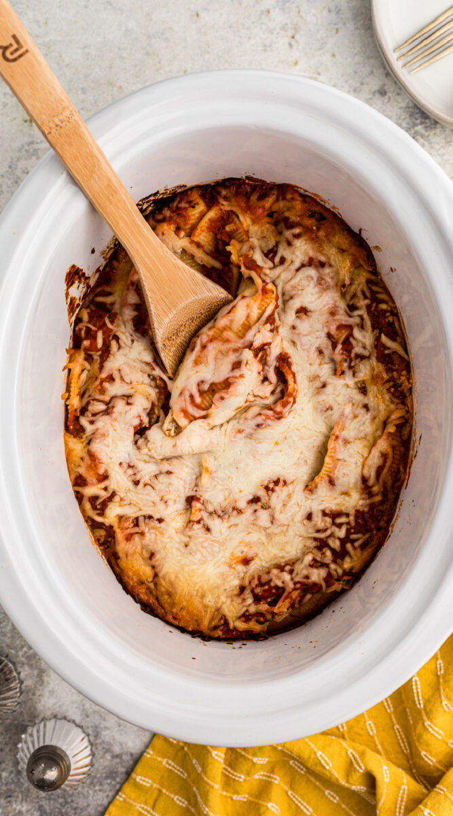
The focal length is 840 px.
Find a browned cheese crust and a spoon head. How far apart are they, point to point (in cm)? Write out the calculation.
Browned cheese crust: at (244, 413), depth ≈ 47.2 cm
Spoon head: at (187, 325), depth ≈ 47.2 cm
Offset in the image plane ≈ 5.9 cm
Depth offset = 47.2 − 47.2 = 0.0 cm
Total distance = √(offset in the image plane² + depth offset²) = √(5.9² + 0.0²) = 5.9 cm
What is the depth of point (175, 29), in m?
0.510
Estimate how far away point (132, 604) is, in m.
0.483
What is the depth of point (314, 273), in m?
0.471
